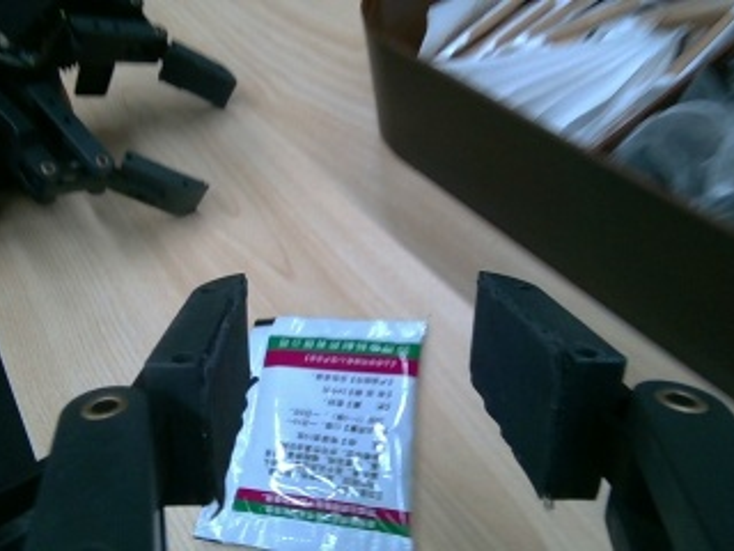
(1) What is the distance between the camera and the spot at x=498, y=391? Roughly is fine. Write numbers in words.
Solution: nine centimetres
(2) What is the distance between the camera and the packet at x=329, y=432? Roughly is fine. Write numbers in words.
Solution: seventeen centimetres
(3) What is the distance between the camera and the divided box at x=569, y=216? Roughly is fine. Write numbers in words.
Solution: seventeen centimetres
